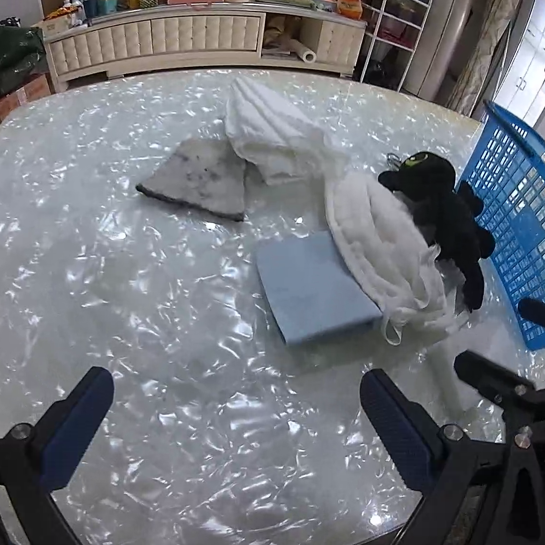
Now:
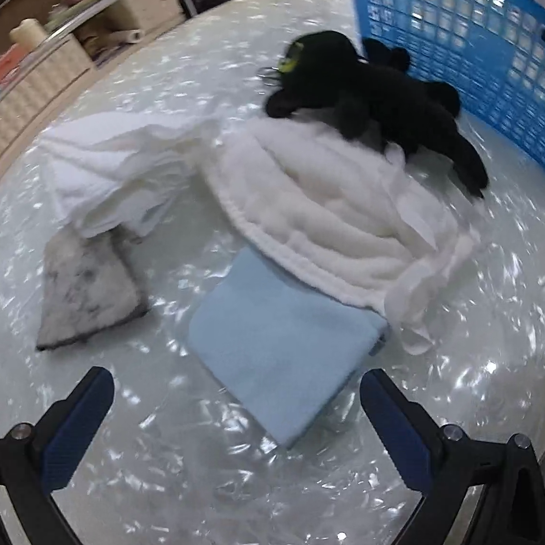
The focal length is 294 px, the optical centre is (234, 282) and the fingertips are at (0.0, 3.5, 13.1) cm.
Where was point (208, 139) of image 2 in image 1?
[340, 164]
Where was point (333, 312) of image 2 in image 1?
[355, 292]
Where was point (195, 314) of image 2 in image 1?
[268, 244]
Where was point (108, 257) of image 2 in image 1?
[237, 176]
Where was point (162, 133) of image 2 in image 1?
[325, 139]
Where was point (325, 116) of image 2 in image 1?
[409, 204]
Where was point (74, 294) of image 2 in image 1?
[195, 178]
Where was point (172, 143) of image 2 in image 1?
[324, 149]
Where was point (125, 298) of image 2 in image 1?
[233, 204]
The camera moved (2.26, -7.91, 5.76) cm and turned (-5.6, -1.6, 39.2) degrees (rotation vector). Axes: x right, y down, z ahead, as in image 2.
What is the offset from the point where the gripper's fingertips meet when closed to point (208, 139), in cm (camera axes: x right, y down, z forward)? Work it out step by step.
Match in image 1: (340, 164)
Lens distortion: too large to triangulate
Estimated depth: about 18.0 cm
Right of the camera: about -1.8 cm
Down from the camera: about -9.6 cm
From the fingertips = (right, down, depth) - fingertips = (-1.8, -9.6, 18.0) - (0.0, 3.5, 13.1) = (-1.8, -13.1, 4.9) cm
If I closed now, would that point be between the fingertips? no
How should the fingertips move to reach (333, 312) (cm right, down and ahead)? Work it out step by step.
Match in image 1: (355, 292)
Lens distortion: small
With the camera's turn undone = (355, 292) rotated by (5.6, 1.6, -39.2) degrees = (335, 182)
Disparity in y = 182 - 312 = -130 px
Pixels from centre = 182 - 282 = -100 px
Depth = (focal length * move down - pixels from centre * move ahead) / disparity = (294 * (-7.91) - (-100) * 5.76) / (-130) = (-2325.54 - (-576)) / (-130) = -1749.54 / (-130) = 13.5 cm
Right of the camera: about 4.8 cm
Down from the camera: about 1.4 cm
From the fingertips = (right, down, depth) - fingertips = (4.8, 1.4, 13.5) - (0.0, 3.5, 13.1) = (4.8, -2.1, 0.4) cm
If I closed now, would that point be between the fingertips? no
